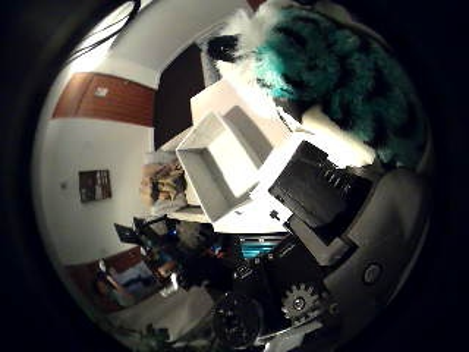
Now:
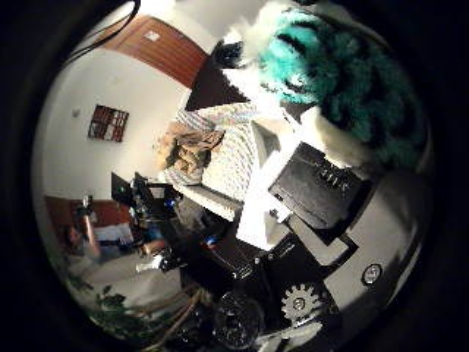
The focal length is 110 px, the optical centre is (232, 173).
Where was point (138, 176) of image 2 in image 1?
[137, 220]
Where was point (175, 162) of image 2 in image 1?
[158, 195]
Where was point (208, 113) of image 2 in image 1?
[171, 144]
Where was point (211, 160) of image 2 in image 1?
[188, 182]
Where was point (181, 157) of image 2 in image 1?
[161, 190]
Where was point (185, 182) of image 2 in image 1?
[174, 208]
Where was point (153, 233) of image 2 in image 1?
[163, 259]
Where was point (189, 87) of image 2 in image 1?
[151, 125]
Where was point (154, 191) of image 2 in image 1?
[155, 227]
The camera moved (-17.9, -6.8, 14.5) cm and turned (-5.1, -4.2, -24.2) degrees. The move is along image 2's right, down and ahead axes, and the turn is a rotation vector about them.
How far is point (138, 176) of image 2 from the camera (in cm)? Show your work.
Same point in image 1: (137, 220)
Lens distortion: too large to triangulate
Depth ≈ 98.6 cm
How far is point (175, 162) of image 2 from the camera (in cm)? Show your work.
Same point in image 1: (158, 195)
Lens distortion: too large to triangulate
Depth ≈ 79.6 cm
